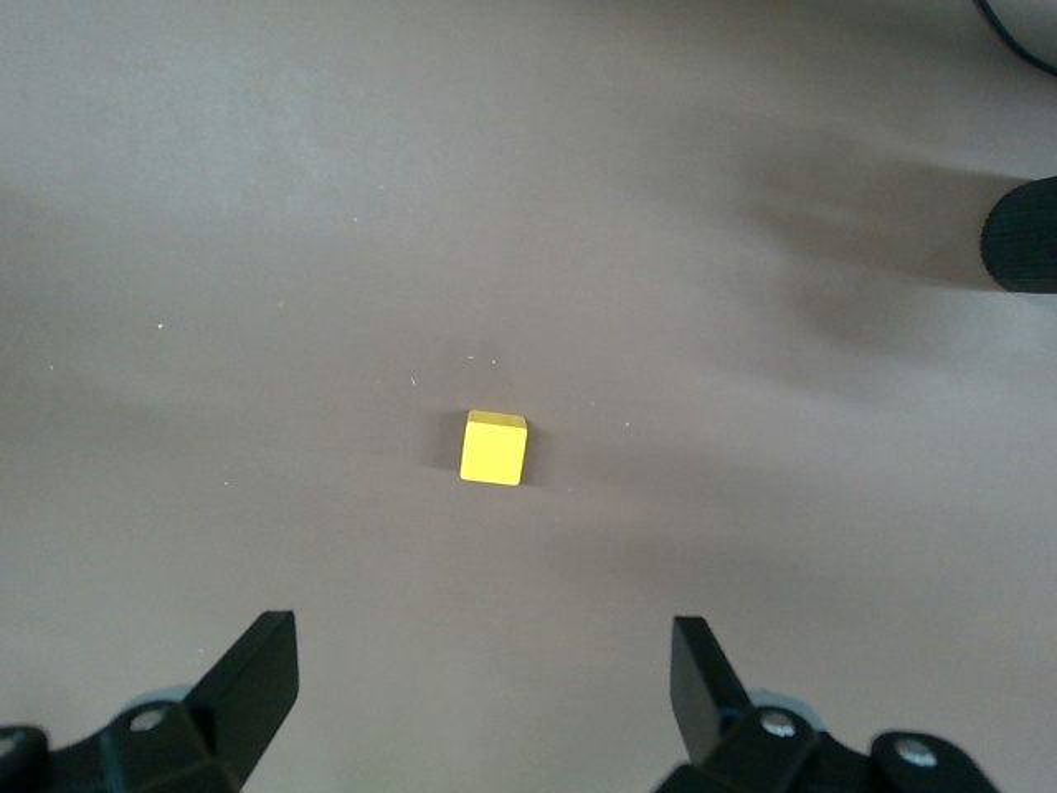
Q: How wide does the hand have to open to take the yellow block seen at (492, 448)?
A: 5.2cm.
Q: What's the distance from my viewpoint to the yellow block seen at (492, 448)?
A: 52.9cm.
